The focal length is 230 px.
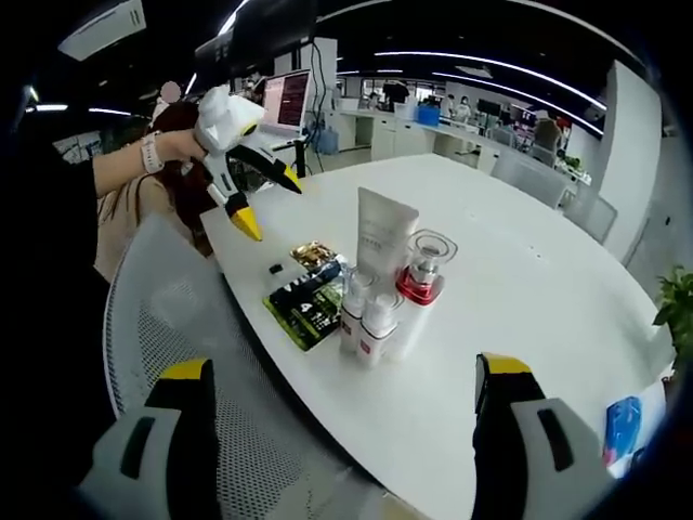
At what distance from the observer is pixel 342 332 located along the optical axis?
25.7 cm

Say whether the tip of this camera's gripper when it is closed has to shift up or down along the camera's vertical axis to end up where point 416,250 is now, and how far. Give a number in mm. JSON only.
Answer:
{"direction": "up", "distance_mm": 62}

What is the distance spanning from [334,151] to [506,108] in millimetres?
3846

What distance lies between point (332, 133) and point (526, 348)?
3.737m

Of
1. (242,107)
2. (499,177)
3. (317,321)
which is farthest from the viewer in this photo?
(499,177)

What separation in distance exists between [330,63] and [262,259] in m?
5.031

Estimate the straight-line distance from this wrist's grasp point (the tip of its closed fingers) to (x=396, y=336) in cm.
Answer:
10.1

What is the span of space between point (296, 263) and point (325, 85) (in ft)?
14.859

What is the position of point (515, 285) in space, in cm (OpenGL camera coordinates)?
(33.5, -5.2, -35.4)

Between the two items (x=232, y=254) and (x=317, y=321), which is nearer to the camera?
(x=317, y=321)

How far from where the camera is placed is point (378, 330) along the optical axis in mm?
195

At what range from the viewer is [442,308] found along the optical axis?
1.055 feet

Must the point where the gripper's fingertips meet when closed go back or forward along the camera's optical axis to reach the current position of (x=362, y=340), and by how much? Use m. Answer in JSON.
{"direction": "forward", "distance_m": 0.093}

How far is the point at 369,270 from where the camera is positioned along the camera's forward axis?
0.214 meters

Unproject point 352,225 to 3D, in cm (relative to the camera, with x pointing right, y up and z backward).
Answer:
(1.6, 7.2, -48.9)

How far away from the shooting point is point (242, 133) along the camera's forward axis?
22.1 centimetres

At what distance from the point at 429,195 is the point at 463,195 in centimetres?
14.3

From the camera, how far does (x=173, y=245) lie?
0.905ft

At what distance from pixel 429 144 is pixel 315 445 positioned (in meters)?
3.079

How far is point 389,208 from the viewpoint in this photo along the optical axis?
0.586ft

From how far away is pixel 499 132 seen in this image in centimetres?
246.0

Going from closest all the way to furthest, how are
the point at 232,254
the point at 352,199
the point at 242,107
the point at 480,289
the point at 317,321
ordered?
1. the point at 242,107
2. the point at 317,321
3. the point at 480,289
4. the point at 232,254
5. the point at 352,199

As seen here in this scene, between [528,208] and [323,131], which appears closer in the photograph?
[528,208]

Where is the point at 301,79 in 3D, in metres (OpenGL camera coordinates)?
(-0.136, 0.566, -0.546)

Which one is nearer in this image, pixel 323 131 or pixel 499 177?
pixel 499 177

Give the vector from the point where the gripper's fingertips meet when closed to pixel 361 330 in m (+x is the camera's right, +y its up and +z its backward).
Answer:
(0.004, -0.014, -0.085)

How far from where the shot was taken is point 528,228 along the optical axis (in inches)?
21.02
